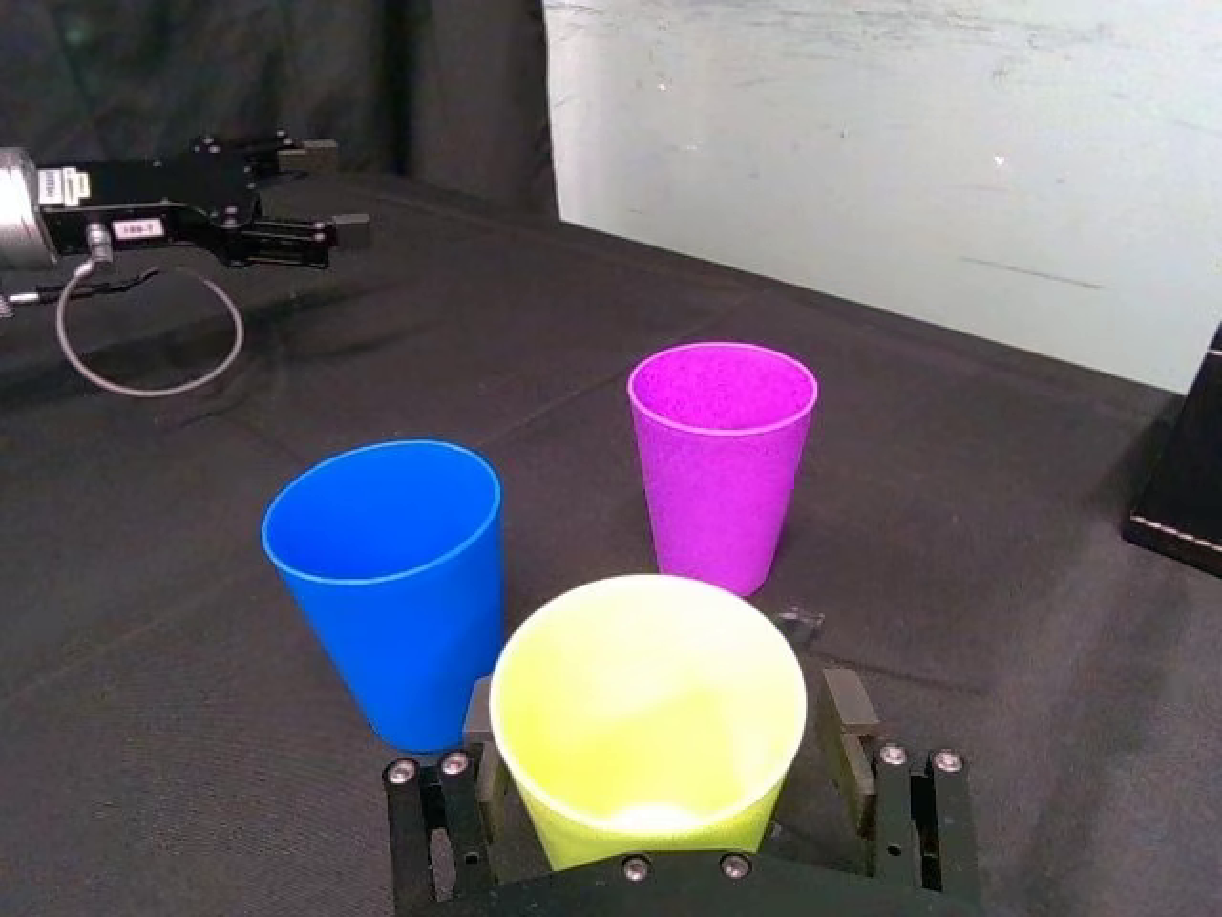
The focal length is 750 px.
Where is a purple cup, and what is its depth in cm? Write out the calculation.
Location: (722, 463)
Edges: (636, 441), (793, 481)
Apparent span = sqrt((793 - 636)**2 + (481 - 441)**2) = 162 px
True span ~ 5.5 cm
Depth = focal length * true span / apparent span = 750 * 5.5 / 162 = 25.5 cm
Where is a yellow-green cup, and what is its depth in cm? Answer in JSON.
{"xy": [650, 717], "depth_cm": 19.1}
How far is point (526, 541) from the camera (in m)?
0.319
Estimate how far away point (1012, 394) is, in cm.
40.2
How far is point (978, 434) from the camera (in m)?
0.371
